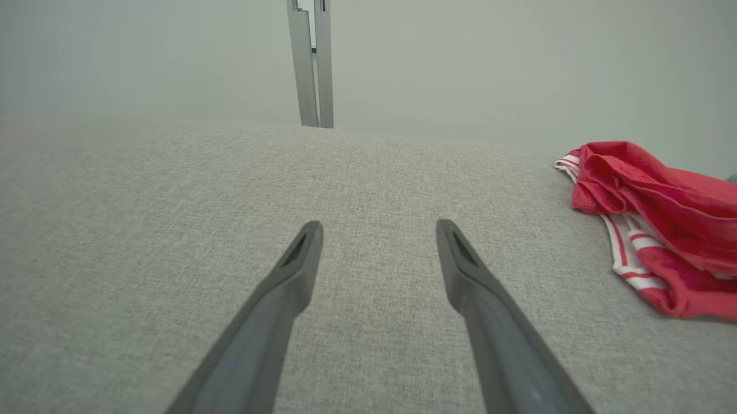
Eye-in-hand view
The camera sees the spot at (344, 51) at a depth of 55.9 cm.
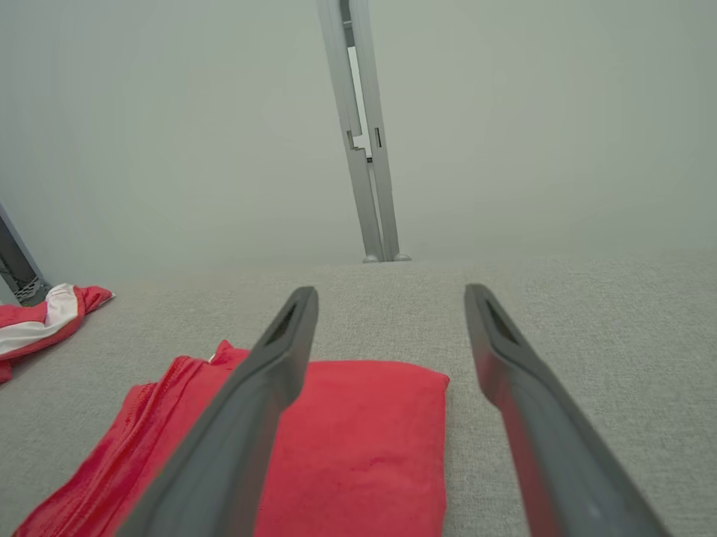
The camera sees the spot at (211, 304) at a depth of 45.1 cm.
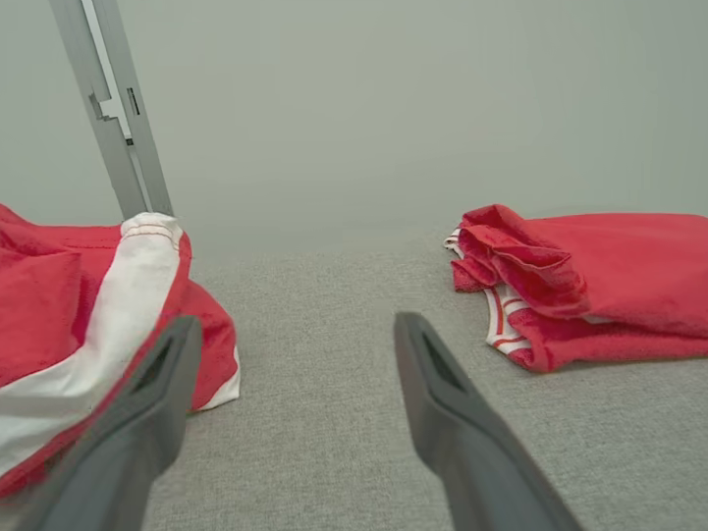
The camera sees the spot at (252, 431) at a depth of 24.8 cm.
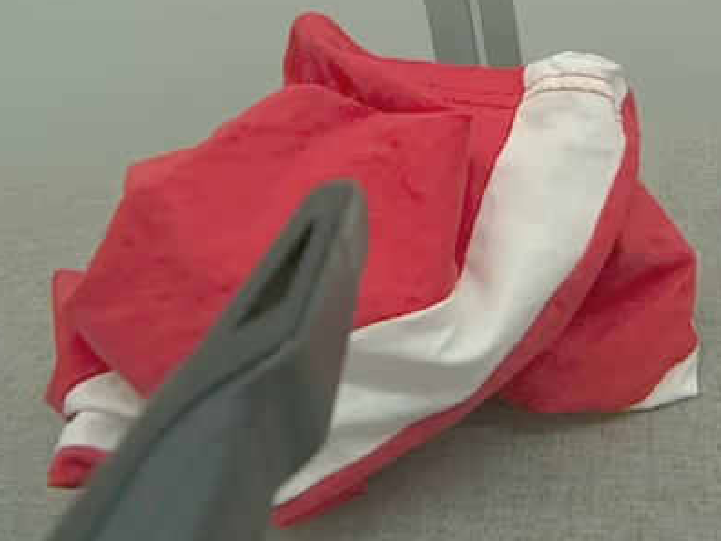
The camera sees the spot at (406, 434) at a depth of 25.3 cm.
